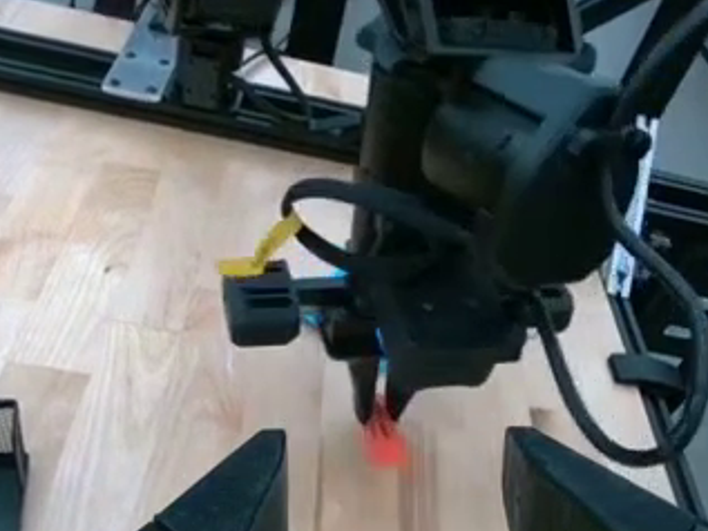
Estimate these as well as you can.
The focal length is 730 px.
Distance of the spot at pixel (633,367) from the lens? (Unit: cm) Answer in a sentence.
The spot at pixel (633,367) is at a depth of 53.2 centimetres.

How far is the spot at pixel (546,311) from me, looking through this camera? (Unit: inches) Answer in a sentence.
The camera is separated from the spot at pixel (546,311) by 13.0 inches.

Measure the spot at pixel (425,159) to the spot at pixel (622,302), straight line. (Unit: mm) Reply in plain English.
Straight-line distance, the spot at pixel (425,159) to the spot at pixel (622,302): 371 millimetres.

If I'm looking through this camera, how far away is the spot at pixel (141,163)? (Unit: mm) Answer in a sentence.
In camera coordinates, the spot at pixel (141,163) has a depth of 583 millimetres.

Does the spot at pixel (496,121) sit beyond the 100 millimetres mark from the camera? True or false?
True.

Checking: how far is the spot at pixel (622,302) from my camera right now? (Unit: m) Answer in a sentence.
The spot at pixel (622,302) lies at roughly 0.602 metres from the camera.

